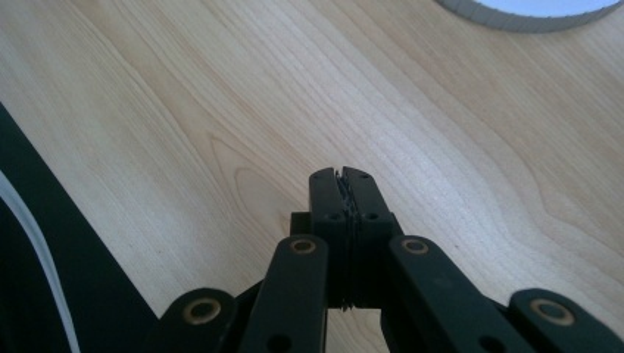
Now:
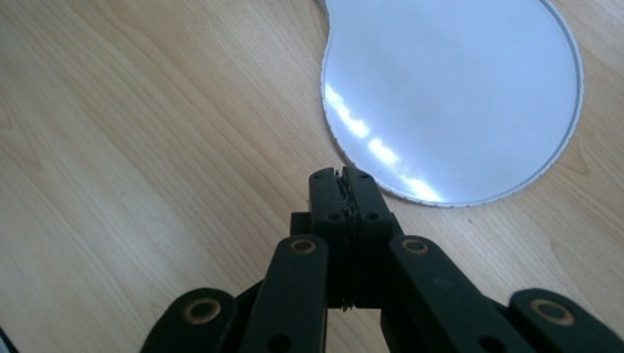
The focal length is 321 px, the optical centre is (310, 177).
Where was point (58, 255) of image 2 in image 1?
[109, 87]
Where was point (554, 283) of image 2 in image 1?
out of view
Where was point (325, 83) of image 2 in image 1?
out of view
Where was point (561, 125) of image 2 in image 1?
out of view
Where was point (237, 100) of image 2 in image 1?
out of view
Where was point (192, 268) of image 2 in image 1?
[255, 97]
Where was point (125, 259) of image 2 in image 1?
[182, 90]
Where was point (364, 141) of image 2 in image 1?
out of view
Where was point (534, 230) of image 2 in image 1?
out of view
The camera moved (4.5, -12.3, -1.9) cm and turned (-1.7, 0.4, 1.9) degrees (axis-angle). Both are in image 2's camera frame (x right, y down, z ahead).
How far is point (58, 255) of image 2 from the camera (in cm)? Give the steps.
Match in image 1: (109, 87)
Lens distortion: small
With the camera's turn undone = (109, 87) rotated by (1.7, -0.4, -1.9) degrees = (101, 83)
Parallax in y = 83 - 255 = -172 px
Pixels from centre = 83 - 177 = -94 px
Depth = (focal length * move down - pixels from centre * move ahead) / parallax = (321 * (-12.3) - (-94) * (-1.9)) / (-172) = (-3948.3 - 178.6) / (-172) = -4126.9 / (-172) = 24.0 cm
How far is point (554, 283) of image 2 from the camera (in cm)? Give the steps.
Match in image 1: out of view, so can't triangulate
Estimated depth ≈ 20.7 cm
